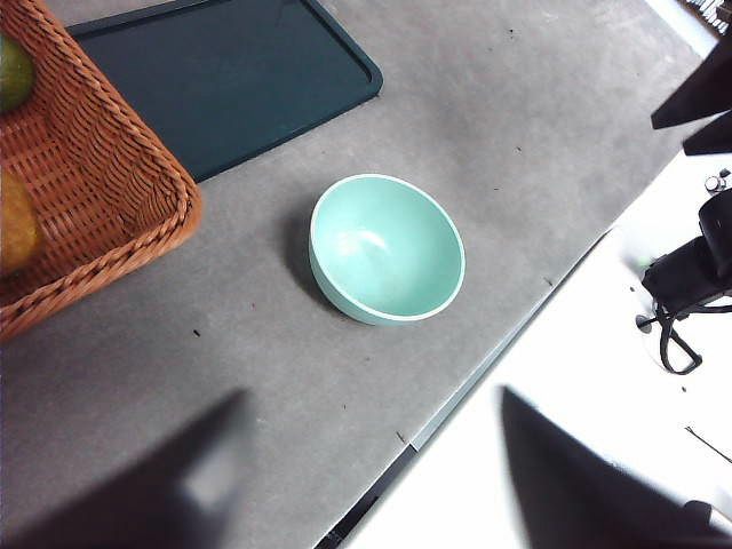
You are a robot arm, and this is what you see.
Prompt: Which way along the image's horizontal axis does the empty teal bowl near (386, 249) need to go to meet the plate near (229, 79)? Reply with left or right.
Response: Left.

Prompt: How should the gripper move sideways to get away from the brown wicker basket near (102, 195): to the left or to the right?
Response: Right.

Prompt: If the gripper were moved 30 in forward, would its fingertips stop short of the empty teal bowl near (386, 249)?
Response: No.

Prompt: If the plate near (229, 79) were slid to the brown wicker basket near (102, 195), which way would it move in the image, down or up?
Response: Down.

